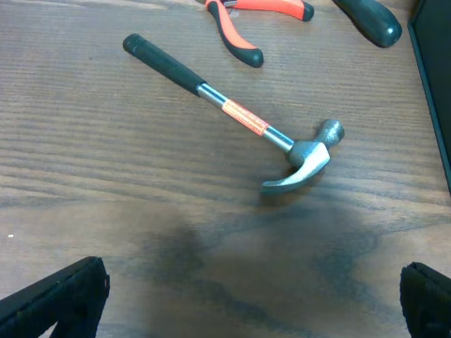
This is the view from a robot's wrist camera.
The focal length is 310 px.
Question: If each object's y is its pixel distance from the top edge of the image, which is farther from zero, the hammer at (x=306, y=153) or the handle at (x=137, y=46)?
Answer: the hammer

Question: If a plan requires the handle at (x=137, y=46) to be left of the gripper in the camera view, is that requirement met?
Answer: yes

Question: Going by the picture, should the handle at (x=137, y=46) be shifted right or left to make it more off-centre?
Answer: left

